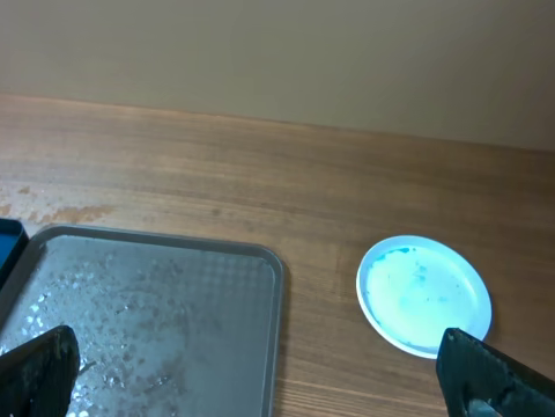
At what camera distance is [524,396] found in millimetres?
68

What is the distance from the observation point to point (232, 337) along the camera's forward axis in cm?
51.2

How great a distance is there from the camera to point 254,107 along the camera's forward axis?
774mm

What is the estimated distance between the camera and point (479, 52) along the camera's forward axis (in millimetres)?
637

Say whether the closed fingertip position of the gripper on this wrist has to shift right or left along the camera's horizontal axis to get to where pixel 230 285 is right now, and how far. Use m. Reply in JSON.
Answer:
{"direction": "left", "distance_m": 0.065}

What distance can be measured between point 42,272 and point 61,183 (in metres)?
0.186

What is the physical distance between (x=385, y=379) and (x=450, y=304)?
0.151 metres

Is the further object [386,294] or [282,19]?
[282,19]

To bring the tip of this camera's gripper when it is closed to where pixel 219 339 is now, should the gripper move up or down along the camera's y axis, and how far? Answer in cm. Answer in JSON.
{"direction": "down", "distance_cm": 14.5}

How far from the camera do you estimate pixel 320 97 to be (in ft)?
2.428

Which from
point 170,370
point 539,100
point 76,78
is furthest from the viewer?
point 76,78

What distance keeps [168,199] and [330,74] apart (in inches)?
14.73

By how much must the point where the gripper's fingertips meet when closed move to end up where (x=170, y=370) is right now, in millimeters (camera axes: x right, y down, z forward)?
(-135, 176, 387)

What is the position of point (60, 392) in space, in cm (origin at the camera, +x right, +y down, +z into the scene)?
(-5.1, 4.3, 8.4)

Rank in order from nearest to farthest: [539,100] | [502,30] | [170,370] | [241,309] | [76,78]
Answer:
[170,370]
[241,309]
[502,30]
[539,100]
[76,78]

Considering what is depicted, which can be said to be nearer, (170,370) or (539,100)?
(170,370)

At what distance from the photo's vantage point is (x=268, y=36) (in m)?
0.650

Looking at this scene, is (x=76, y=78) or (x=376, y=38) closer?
(x=376, y=38)

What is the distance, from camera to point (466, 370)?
8.5cm

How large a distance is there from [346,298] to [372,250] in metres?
0.083

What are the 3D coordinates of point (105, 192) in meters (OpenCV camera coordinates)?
(-0.308, -0.028, 0.656)

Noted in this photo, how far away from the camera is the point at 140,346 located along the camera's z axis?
49.6cm

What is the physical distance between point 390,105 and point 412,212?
0.219m

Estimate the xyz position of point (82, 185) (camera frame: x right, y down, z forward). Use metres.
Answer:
(-0.355, -0.041, 0.663)

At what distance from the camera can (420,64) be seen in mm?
664

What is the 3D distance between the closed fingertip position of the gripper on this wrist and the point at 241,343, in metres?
0.442

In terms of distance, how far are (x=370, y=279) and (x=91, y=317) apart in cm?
40.8
